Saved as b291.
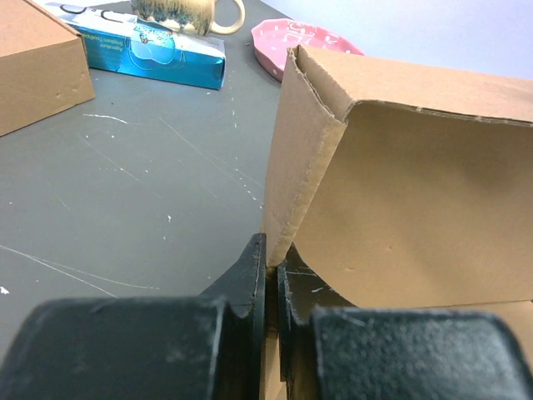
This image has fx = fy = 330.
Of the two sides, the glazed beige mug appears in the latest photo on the left.
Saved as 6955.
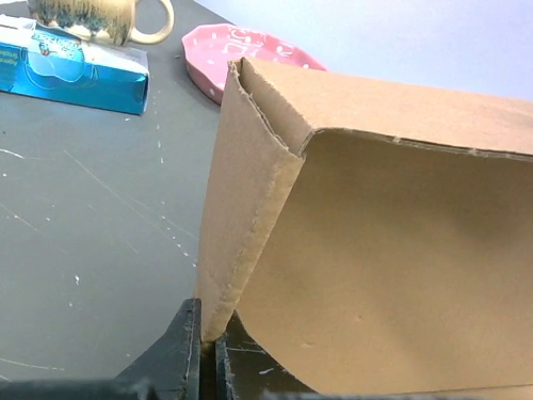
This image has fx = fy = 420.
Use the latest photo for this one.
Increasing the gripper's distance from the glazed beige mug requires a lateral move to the right.
